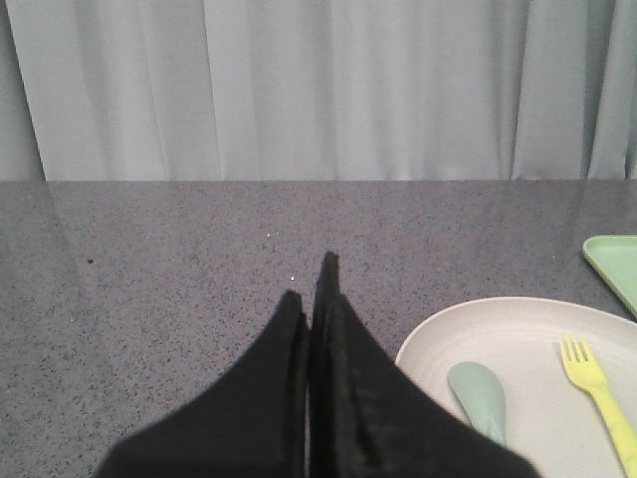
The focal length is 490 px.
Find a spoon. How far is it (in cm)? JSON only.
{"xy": [479, 390], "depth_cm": 34.5}
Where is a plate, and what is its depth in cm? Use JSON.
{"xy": [510, 334], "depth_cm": 40.7}
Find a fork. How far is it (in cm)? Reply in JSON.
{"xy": [584, 372], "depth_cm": 36.8}
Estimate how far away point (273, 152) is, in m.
0.75
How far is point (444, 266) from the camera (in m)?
0.52
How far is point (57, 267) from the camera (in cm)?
54.5
